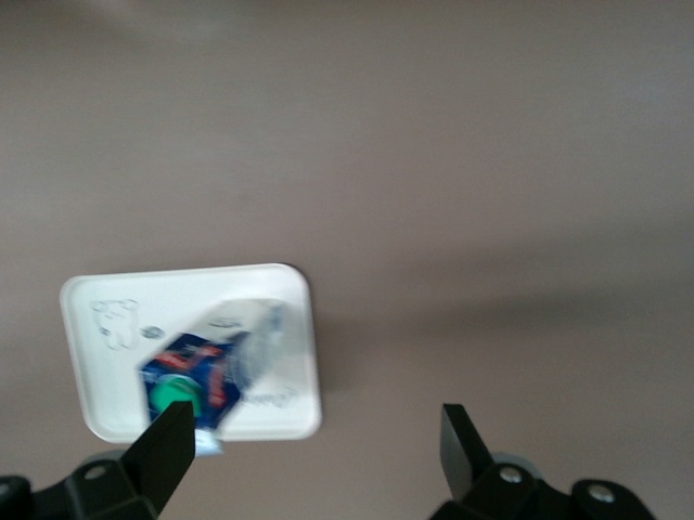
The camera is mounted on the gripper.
<question>What's the camera depth reading for the spot at pixel (136,482)? Measure in cm. Answer in a sentence.</question>
<answer>Along the camera's viewing axis, the spot at pixel (136,482) is 11.2 centimetres out.</answer>
<question>I'm wondering how far the spot at pixel (492,44) is from the spot at pixel (136,482). Measure in cm. Answer in a sentence.</question>
<answer>Measured point to point, the spot at pixel (136,482) and the spot at pixel (492,44) are 47.8 centimetres apart.</answer>
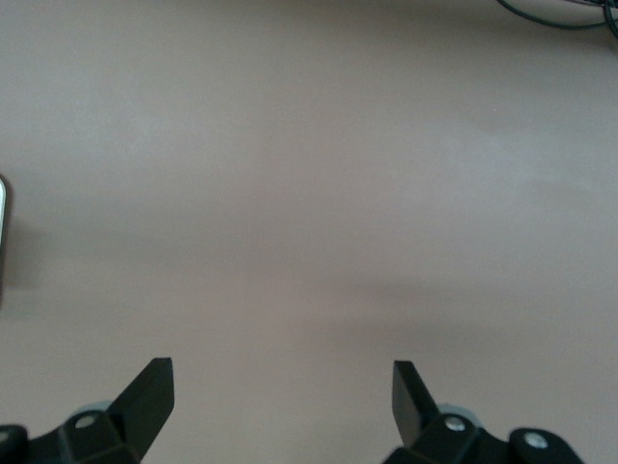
<question>What's the camera depth reading for the spot at pixel (12,321)? Measure in cm. Answer in a sentence.</question>
<answer>Along the camera's viewing axis, the spot at pixel (12,321) is 53.8 centimetres out.</answer>
<question>I'm wondering how far the spot at pixel (12,321) is from the spot at pixel (368,199). Measure in cm. Answer in a sentence.</question>
<answer>Measured point to point, the spot at pixel (368,199) and the spot at pixel (12,321) are 55.4 centimetres apart.</answer>
